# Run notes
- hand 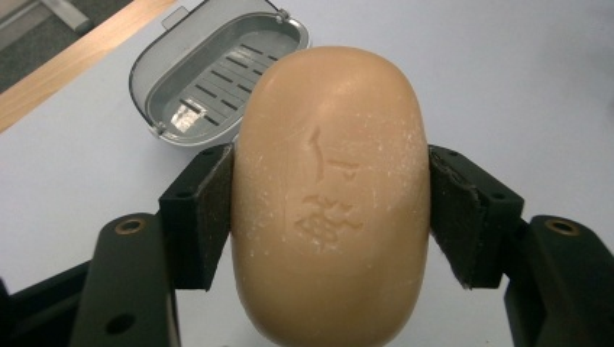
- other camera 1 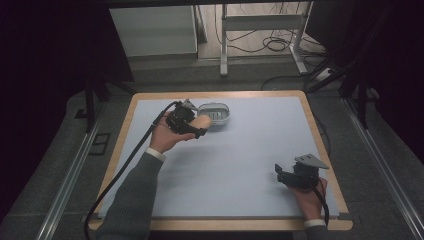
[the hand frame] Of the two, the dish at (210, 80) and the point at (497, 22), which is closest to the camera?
the dish at (210, 80)
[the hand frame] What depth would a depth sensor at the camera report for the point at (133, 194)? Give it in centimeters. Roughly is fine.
23 centimeters
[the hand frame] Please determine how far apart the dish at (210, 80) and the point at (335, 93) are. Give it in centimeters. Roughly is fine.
17 centimeters
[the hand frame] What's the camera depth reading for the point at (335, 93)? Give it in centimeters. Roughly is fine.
9 centimeters
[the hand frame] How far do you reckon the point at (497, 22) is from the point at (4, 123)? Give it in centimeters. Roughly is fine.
46 centimeters
